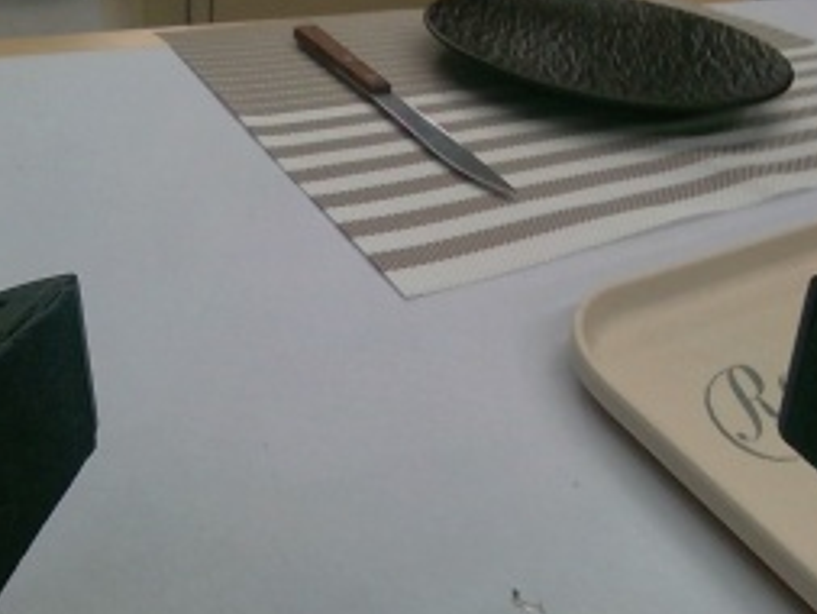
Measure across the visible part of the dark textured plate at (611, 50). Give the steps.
True span ≈ 20.1 cm
Edges: (426, 18), (792, 80)
Span in the image = sqrt((792 - 426)^2 + (80 - 18)^2) = 371 px
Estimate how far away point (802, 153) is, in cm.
35.1
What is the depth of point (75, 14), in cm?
261.7
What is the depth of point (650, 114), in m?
0.371
